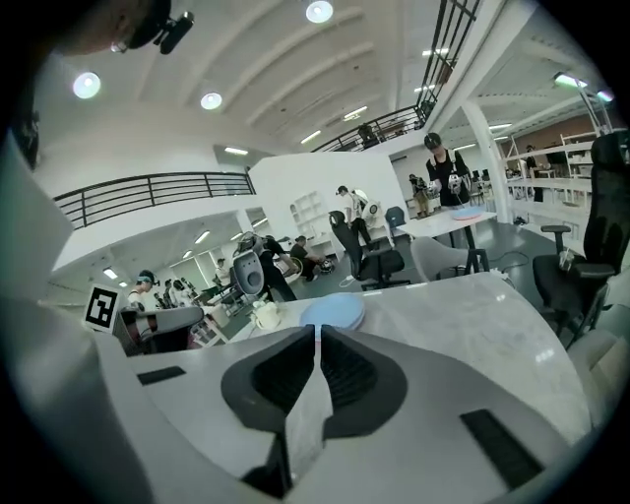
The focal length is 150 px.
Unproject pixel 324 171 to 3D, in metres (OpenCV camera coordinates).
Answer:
(0.169, -2.133, 3.564)

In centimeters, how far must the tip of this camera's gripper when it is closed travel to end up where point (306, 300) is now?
71.4

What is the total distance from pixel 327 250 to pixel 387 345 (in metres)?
3.96

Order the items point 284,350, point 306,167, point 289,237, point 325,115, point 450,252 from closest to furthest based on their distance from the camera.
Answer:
point 284,350, point 450,252, point 306,167, point 289,237, point 325,115

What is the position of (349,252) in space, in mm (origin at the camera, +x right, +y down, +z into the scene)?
(343, -14, 1564)

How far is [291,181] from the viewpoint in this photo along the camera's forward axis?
3.91 meters

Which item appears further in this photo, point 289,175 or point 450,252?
point 289,175

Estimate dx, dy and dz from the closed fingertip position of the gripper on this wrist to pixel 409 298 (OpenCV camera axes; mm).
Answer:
(336, 109, 369)

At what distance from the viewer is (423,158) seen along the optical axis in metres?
4.18

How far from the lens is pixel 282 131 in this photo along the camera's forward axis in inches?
224.16

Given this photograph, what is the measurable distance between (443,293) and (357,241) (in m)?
1.44

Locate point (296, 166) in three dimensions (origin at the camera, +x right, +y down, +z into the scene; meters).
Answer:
(-0.583, -2.414, 3.749)

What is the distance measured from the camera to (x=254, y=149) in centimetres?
491.6

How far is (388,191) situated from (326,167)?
1671 millimetres

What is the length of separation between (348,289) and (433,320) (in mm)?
1910

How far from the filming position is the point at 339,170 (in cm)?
345.1

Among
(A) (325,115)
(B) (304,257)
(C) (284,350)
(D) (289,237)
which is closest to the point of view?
(C) (284,350)

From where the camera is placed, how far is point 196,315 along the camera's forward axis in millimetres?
174

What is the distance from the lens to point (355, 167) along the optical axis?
3.31m

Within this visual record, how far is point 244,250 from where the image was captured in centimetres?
152.7

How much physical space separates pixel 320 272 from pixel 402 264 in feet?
7.20

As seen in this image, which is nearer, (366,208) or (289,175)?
(366,208)

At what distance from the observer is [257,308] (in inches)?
31.34

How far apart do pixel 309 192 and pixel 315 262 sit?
1.93 m

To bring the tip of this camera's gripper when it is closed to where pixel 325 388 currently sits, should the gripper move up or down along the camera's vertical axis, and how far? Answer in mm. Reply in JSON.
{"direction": "down", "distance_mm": 281}

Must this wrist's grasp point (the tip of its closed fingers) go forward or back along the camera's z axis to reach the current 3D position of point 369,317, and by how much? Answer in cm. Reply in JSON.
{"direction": "forward", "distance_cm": 37.7}
